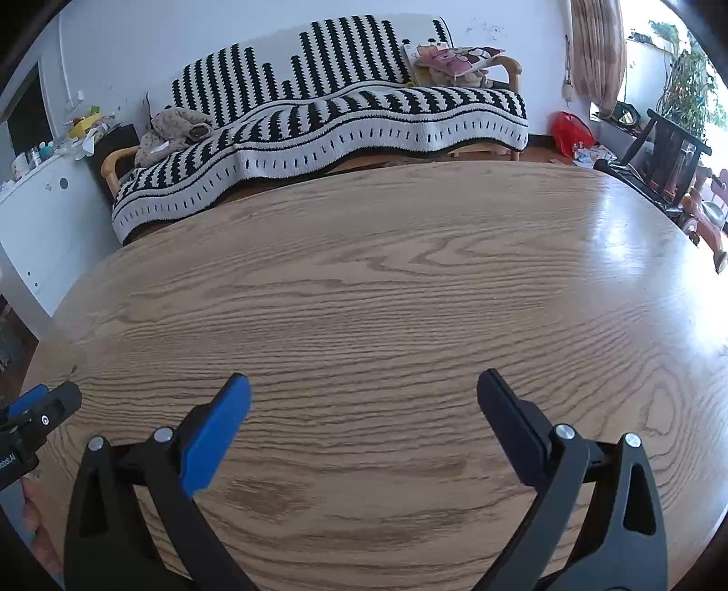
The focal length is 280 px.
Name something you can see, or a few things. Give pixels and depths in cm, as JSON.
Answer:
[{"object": "oval wooden table", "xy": [387, 282], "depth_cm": 21.3}, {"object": "red bag", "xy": [570, 132], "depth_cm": 137.2}, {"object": "black-and-white striped blanket", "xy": [328, 118], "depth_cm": 72.6}]

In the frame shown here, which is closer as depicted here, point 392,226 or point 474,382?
point 474,382

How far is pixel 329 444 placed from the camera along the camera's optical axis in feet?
0.45

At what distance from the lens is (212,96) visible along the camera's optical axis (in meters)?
0.93

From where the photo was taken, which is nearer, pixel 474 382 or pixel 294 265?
pixel 474 382

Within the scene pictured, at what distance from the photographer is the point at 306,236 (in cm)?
27.3

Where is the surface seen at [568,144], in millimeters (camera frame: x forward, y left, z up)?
(1441, -1516, 1153)

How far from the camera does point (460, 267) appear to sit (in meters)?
0.21

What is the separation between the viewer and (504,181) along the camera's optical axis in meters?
0.31

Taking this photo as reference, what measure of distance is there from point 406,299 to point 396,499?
133mm

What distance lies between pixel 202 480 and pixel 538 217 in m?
0.33

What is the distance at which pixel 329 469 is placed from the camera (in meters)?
0.13

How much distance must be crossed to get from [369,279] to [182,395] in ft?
0.56

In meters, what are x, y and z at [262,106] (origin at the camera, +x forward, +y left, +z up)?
(0.998, 0.476, 0.886)

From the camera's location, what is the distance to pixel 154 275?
0.28 metres

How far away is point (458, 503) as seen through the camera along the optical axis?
0.10 m

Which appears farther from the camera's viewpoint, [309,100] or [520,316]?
[309,100]

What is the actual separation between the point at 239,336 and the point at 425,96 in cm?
92.5
